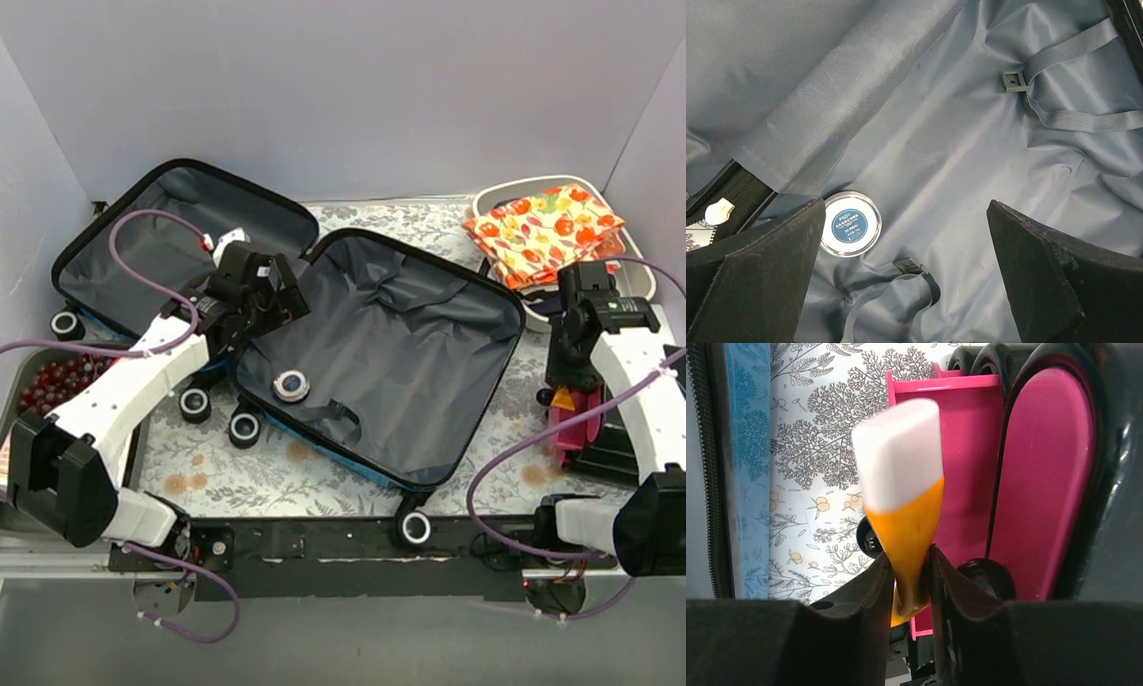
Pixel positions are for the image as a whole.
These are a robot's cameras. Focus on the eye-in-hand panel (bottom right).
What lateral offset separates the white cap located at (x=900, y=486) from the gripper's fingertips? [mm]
left by 3 millimeters
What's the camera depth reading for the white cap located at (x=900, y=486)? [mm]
96 millimeters
